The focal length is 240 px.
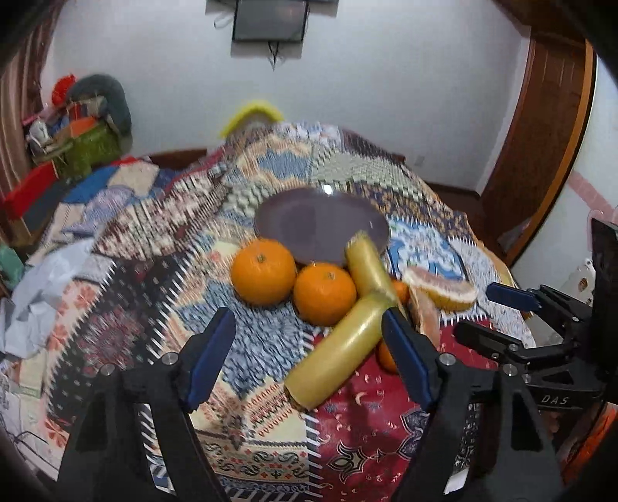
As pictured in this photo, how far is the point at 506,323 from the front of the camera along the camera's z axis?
0.803 feet

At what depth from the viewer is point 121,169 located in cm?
70.3

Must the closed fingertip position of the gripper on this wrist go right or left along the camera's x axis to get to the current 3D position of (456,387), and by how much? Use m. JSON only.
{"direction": "right", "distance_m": 0.047}

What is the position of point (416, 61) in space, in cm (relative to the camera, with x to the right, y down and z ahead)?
(71.1, -125.1, 109.6)

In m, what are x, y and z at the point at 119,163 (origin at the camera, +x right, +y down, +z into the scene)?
(-0.821, -0.372, 0.731)

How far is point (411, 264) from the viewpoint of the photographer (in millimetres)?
290

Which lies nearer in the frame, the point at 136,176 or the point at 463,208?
the point at 136,176

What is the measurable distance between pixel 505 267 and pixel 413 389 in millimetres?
496

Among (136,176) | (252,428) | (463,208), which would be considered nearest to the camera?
(252,428)

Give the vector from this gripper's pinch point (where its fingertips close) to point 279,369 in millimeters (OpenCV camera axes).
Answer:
(-25, 67, 51)

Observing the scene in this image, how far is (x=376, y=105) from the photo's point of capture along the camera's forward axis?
133.8 centimetres

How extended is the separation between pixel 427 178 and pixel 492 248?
0.818 metres

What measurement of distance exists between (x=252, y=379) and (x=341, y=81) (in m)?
1.561

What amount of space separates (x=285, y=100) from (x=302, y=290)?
1.411 meters

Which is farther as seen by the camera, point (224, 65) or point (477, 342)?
point (224, 65)

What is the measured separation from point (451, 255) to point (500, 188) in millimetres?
2031

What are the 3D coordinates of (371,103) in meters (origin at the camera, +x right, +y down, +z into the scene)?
(0.408, -0.965, 1.326)

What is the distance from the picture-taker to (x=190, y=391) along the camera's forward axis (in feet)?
0.196

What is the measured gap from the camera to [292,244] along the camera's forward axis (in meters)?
0.300

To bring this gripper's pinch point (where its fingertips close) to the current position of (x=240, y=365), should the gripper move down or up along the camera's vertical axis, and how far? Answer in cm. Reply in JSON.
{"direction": "down", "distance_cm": 6.3}

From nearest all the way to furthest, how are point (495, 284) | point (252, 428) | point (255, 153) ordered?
1. point (252, 428)
2. point (495, 284)
3. point (255, 153)

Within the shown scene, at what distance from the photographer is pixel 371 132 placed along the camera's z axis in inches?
58.34

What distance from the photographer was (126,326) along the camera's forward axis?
0.617 feet

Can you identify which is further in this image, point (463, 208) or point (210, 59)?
point (463, 208)

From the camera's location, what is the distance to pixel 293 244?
0.301 m

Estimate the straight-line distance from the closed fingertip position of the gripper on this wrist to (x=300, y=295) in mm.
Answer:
90

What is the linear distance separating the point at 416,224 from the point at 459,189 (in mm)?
2073
